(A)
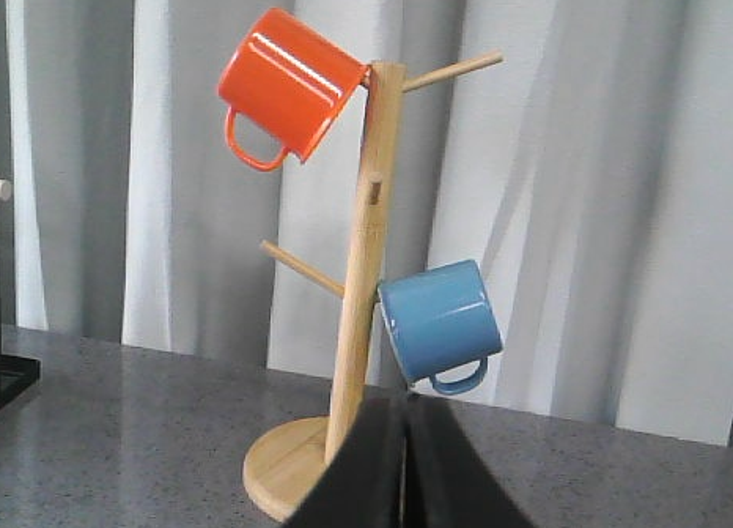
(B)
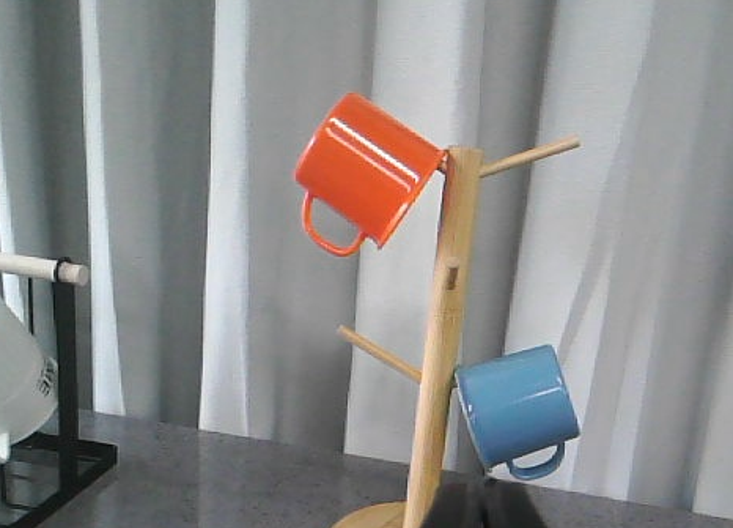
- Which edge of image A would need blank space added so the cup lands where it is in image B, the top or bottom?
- Top.
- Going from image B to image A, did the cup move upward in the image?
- Yes.
